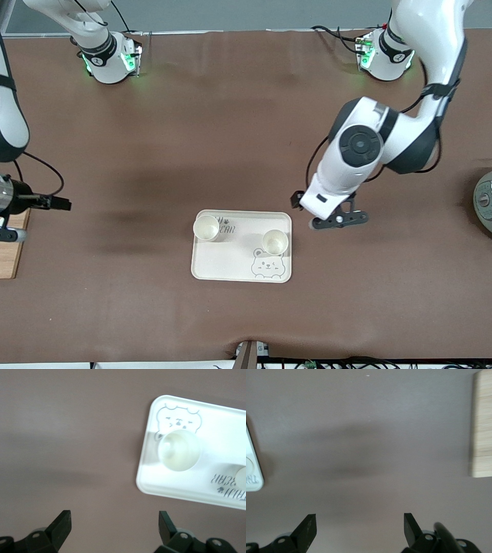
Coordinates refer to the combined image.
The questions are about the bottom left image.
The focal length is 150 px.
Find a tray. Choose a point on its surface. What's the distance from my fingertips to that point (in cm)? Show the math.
Where the fingertips would meet: at (114, 518), depth ≈ 16.4 cm
Tray: at (223, 442), depth ≈ 33.8 cm
Ahead = object depth - fingertip depth = 33.8 - 16.4 = 17.4 cm
Right of the fingertips ≈ 23.7 cm
Down from the fingertips ≈ -10.9 cm
Total distance = √(ahead² + right² + down²) = √(17.4² + 23.7² + (-10.9)²) = 31.4 cm
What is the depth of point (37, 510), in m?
0.359
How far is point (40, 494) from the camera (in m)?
0.353
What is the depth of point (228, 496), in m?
0.359
